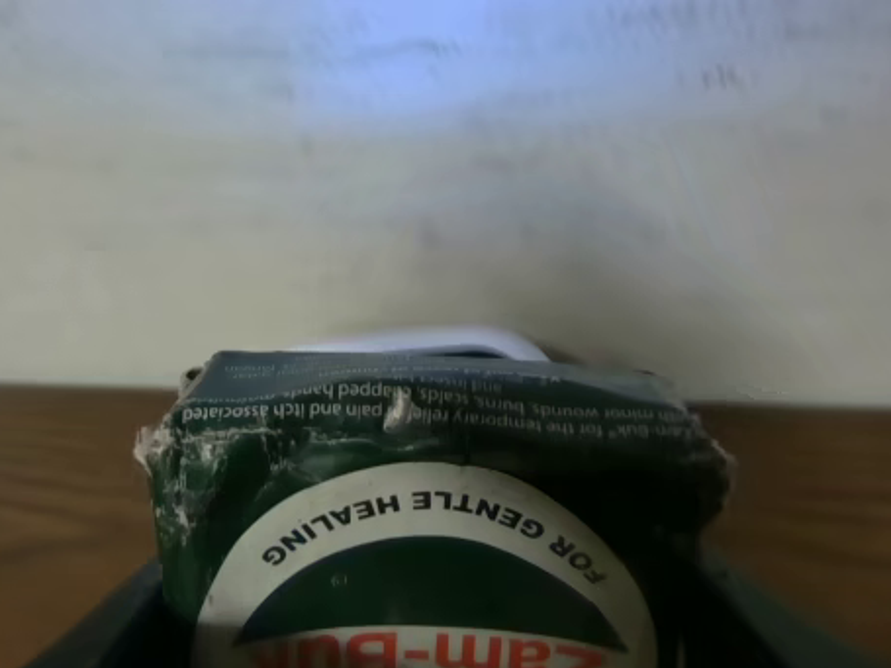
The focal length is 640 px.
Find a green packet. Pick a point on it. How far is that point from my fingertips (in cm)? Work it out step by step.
Where the fingertips would meet: pixel (406, 583), depth ≈ 9.5 cm
Green packet: pixel (427, 512), depth ≈ 6.8 cm
Forward = object depth − fingertip depth = 6.8 − 9.5 = -2.7 cm
Right of the fingertips ≈ 0.2 cm
Down from the fingertips ≈ -1.7 cm
Straight-line distance = √(forward² + right² + down²) = √((-2.7)² + 0.2² + (-1.7)²) = 3.2 cm
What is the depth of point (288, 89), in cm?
17.7
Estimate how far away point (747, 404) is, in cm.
24.1
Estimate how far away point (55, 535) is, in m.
0.242
